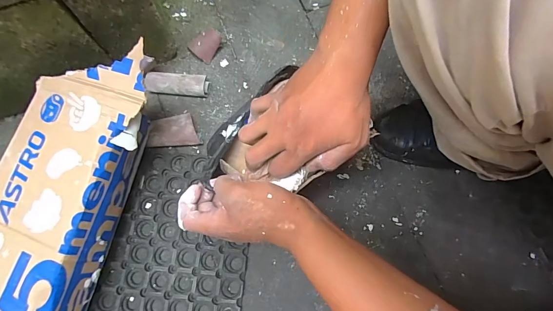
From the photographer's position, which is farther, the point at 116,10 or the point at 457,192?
the point at 457,192

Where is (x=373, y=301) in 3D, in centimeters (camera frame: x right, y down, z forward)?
(7.5, 11.3, 26.1)

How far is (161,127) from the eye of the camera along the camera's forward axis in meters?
0.544

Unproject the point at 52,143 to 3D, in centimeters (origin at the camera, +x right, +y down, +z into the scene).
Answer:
(-28.1, -1.6, 42.1)

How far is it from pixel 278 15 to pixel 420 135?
0.333 meters

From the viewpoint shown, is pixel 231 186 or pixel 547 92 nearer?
pixel 547 92

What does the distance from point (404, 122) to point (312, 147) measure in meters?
0.264

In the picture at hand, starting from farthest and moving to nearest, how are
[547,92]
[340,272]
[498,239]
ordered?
[498,239], [340,272], [547,92]

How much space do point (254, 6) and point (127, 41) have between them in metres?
0.242

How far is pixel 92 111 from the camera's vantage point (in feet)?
1.371

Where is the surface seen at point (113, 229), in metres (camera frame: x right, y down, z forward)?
(-0.227, 0.103, 0.466)

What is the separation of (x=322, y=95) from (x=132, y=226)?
1.222 feet

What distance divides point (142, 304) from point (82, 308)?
0.264 feet

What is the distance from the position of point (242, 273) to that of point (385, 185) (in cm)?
26.4

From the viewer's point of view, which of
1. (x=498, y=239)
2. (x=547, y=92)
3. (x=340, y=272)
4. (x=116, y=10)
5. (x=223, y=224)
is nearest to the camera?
(x=547, y=92)

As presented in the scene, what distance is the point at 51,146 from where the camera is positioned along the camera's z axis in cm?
42.0

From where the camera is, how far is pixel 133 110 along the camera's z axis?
1.366ft

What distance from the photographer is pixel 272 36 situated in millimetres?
611

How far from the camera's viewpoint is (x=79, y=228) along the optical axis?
39.8cm

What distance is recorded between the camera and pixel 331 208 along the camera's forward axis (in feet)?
1.746

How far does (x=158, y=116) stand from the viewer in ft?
1.838

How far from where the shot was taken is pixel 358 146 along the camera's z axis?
330 mm

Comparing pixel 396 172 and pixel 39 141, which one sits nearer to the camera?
pixel 39 141
